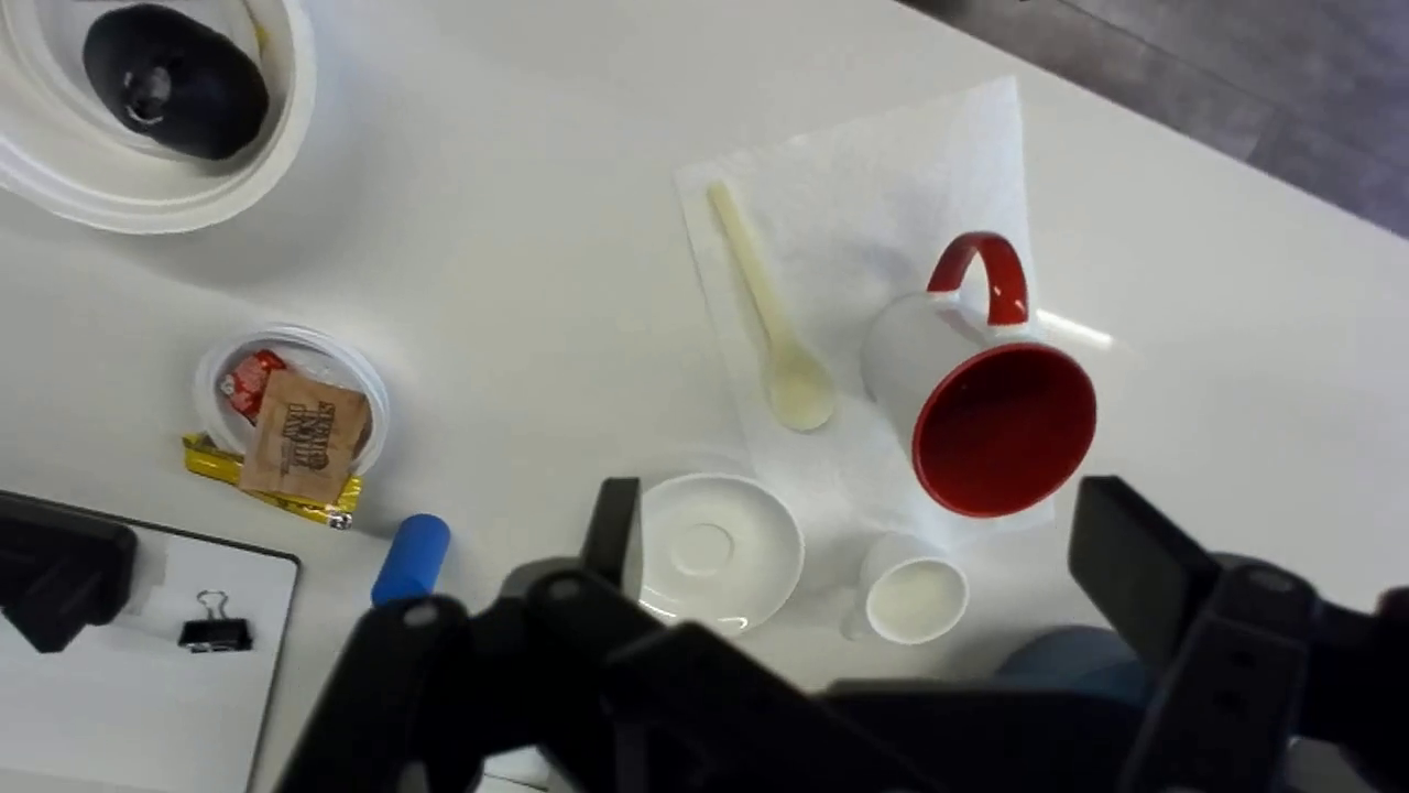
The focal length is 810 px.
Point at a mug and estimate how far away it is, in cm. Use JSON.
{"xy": [985, 398], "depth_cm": 43.2}
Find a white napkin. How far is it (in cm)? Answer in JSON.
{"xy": [863, 191], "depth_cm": 42.1}
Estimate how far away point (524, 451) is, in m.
0.46
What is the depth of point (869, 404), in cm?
47.4
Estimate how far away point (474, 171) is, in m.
0.40
